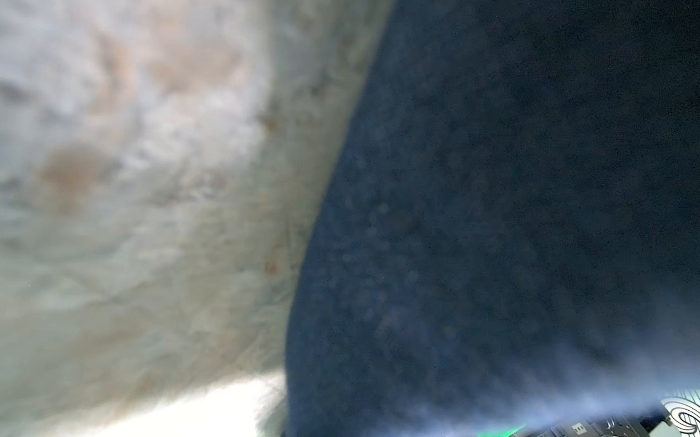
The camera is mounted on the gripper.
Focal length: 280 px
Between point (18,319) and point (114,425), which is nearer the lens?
point (18,319)
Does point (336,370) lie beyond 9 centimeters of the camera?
no
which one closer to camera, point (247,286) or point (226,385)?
point (247,286)
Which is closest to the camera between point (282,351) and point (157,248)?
point (157,248)
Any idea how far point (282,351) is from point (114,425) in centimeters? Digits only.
3.8
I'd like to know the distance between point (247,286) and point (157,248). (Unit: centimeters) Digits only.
1.7
